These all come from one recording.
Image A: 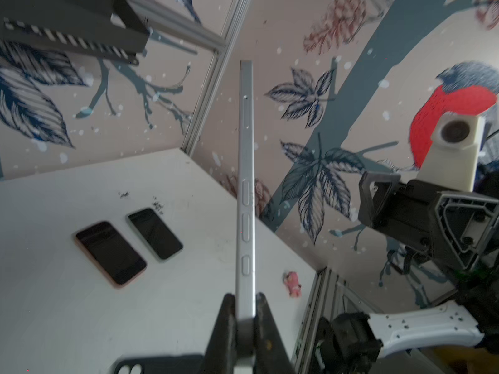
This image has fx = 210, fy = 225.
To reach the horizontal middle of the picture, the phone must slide right.
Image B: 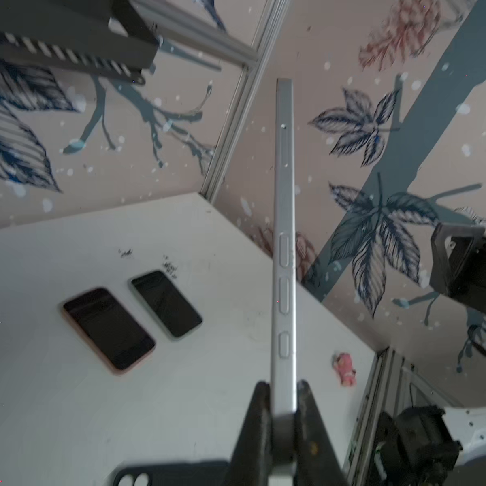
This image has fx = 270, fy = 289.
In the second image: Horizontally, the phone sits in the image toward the left.
